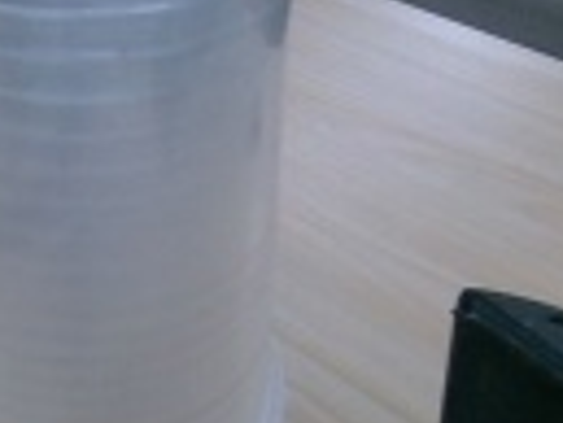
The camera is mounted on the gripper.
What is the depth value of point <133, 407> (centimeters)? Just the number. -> 13.4
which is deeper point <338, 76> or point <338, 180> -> point <338, 76>
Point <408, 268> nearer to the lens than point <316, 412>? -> Nope.
